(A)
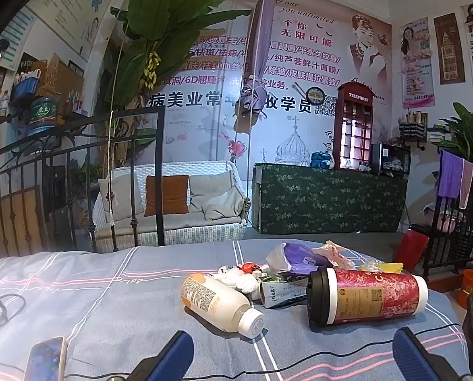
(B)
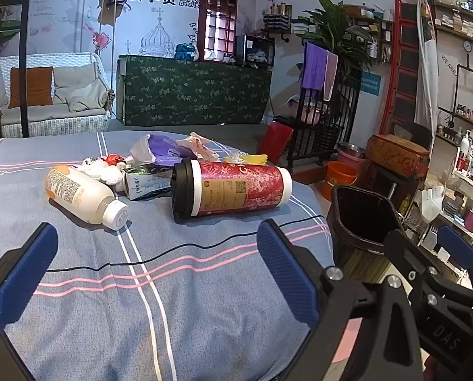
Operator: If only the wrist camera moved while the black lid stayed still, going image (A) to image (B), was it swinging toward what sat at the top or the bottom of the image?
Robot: The bottom
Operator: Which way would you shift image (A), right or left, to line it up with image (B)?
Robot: Left
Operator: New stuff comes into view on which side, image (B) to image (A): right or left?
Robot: Left
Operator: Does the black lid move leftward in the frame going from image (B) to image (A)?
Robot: No
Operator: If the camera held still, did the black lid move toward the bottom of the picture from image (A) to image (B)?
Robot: No
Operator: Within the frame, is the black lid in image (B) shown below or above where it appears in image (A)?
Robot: Above
